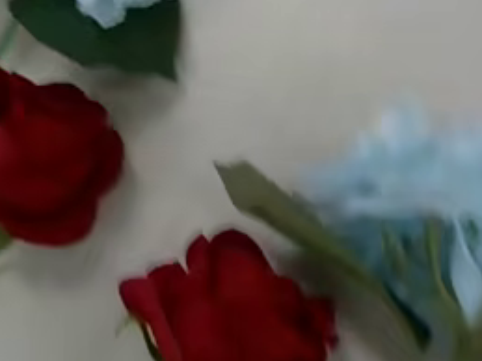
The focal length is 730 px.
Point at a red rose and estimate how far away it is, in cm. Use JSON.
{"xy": [38, 164], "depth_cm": 36.5}
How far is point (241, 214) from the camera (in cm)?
36.3
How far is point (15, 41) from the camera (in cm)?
46.3
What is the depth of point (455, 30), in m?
0.324
